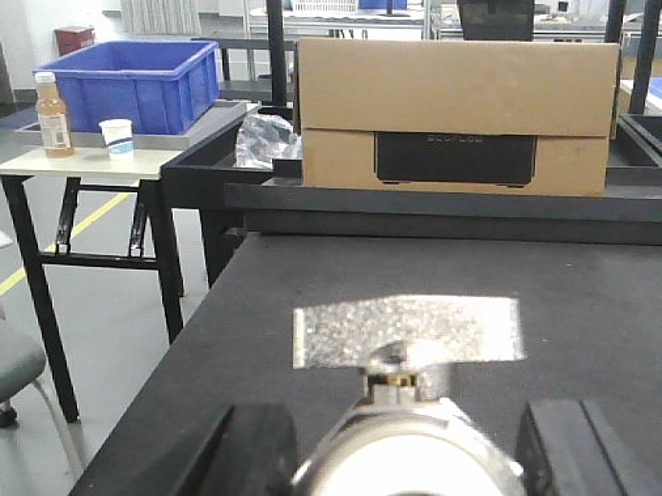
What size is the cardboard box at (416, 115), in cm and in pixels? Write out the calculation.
Real size ~ 44.7 cm
Opposite edges: (300, 114), (610, 119)
Size in pixels = sqrt((610 - 300)**2 + (119 - 114)**2) = 310 px
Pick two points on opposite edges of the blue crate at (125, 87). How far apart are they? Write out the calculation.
Real size ~ 39.4 cm
Opposite edges: (59, 87), (217, 87)
Size in pixels = 217 - 59 = 158 px
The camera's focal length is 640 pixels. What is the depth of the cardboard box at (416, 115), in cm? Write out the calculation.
Depth = focal length * real size / size in pixels = 640 * 44.7 / 310 = 92.3 cm
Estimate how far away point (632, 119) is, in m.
1.721
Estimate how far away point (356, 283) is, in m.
0.859
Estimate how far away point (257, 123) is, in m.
1.412
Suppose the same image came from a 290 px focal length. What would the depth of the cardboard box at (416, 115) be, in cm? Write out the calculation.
Depth = focal length * real size / size in pixels = 290 * 44.7 / 310 = 41.8 cm
